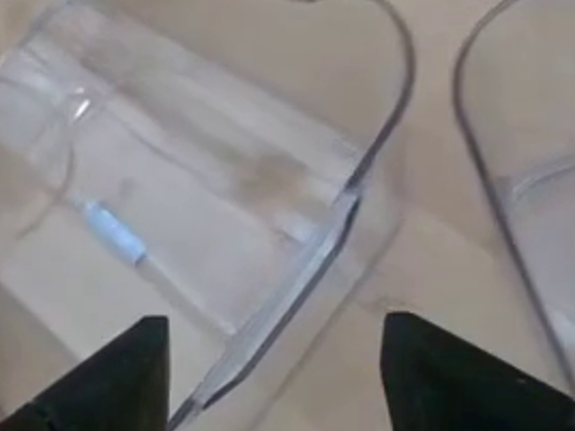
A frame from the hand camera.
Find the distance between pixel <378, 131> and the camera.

About 30 centimeters.

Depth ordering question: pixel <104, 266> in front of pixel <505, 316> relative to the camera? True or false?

false

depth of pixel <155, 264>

Maybe 30 centimeters.

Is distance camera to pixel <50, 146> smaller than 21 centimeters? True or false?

false

